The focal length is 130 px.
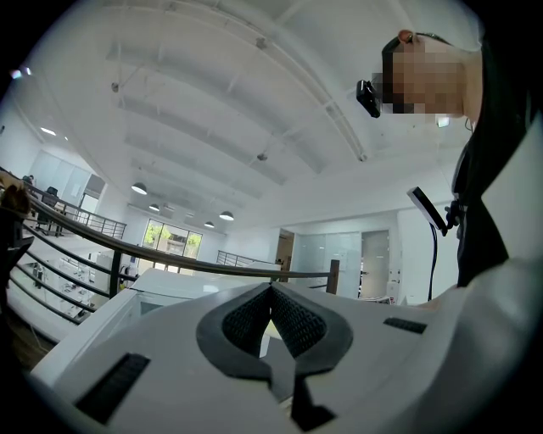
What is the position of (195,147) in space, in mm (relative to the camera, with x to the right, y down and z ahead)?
(-2397, -2194, 3372)

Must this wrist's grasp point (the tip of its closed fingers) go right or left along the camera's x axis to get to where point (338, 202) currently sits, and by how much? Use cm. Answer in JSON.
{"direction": "right", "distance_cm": 158.9}

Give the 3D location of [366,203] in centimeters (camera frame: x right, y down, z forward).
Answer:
(202.6, -30.4, 240.8)

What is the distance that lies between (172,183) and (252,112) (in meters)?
5.035

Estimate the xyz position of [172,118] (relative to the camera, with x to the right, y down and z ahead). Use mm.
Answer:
(-2617, -2627, 2345)

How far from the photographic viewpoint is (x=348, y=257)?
4.122m

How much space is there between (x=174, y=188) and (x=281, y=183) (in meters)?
5.243

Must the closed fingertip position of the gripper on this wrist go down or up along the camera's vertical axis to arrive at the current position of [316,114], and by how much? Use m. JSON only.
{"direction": "up", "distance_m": 1.996}

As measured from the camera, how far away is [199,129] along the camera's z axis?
274.2 cm

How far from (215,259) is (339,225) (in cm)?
636.4

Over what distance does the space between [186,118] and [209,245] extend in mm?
5984

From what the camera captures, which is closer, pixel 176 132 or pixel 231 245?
pixel 176 132

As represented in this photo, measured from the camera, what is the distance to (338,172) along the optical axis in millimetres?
3086

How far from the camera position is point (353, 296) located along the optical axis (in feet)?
11.741

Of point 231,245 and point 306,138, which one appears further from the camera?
point 231,245

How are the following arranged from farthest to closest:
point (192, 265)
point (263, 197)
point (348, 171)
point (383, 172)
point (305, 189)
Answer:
1. point (263, 197)
2. point (305, 189)
3. point (348, 171)
4. point (383, 172)
5. point (192, 265)

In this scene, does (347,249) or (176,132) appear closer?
(176,132)

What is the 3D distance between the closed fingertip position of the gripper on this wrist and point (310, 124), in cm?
307.4

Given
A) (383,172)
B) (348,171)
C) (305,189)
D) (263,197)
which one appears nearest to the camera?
(383,172)

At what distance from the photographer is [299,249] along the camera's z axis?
5645 millimetres

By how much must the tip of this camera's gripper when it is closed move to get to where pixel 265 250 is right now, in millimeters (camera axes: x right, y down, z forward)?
(-288, 1227, 4809)

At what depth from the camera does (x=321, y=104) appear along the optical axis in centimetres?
163.8

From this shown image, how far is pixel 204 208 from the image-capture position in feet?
21.940

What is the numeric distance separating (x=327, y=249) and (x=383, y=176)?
335.4 cm

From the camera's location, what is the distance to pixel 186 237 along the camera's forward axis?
6.100 m

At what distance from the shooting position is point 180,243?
590.9 cm

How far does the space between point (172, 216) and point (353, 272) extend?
8.484 meters
